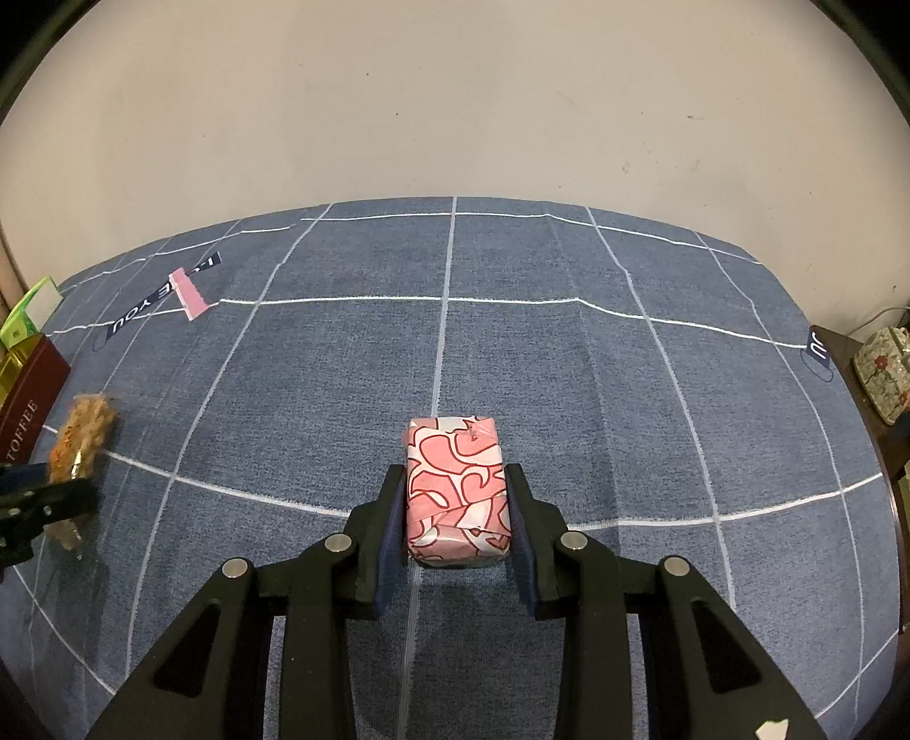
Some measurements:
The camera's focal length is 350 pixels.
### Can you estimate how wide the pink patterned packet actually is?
3 centimetres

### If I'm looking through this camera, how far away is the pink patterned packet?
10 centimetres

